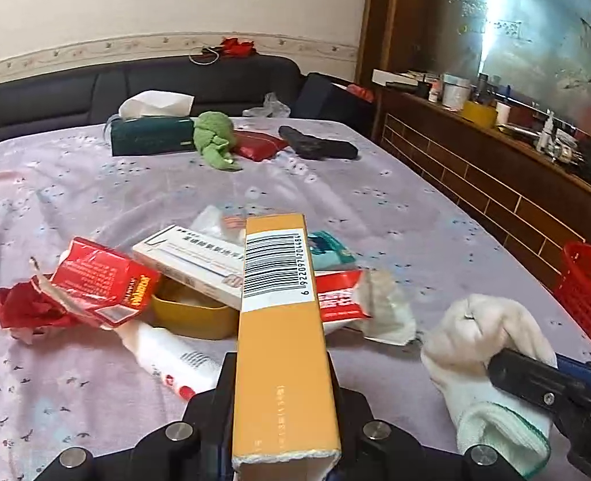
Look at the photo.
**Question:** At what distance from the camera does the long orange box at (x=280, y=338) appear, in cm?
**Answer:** 9.2 centimetres, roughly.

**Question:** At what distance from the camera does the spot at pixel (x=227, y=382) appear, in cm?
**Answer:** 8.9 centimetres, roughly.

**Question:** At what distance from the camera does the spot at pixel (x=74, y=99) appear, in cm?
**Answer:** 129.8 centimetres, roughly.

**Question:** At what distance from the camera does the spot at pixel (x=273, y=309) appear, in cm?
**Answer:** 10.1 centimetres, roughly.

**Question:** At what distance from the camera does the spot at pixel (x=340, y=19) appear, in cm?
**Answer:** 168.8 centimetres, roughly.

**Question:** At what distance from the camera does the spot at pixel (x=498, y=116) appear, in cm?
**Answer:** 89.5 centimetres, roughly.

